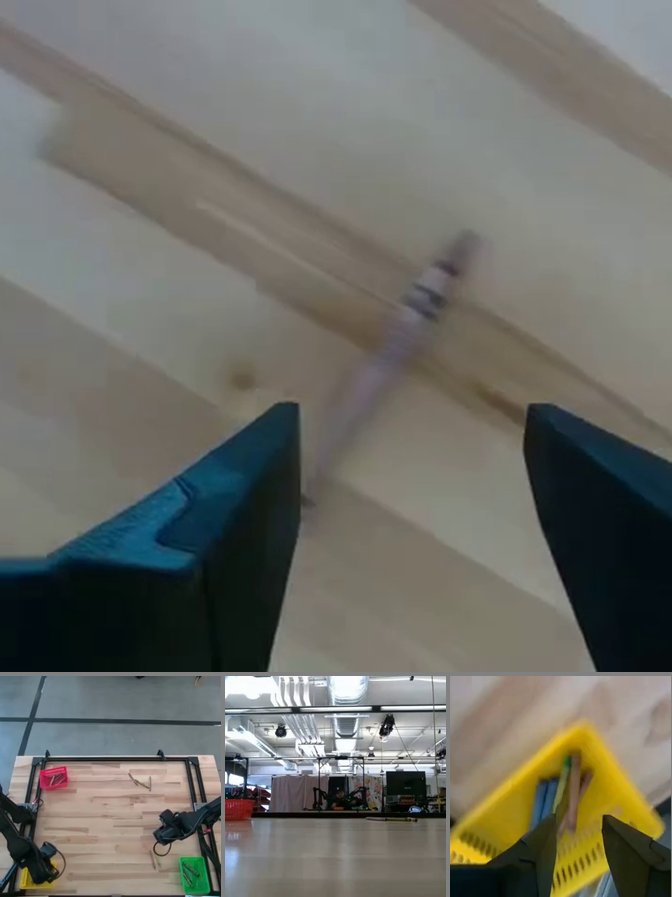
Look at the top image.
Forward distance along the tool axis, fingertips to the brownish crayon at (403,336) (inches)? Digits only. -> 2.1
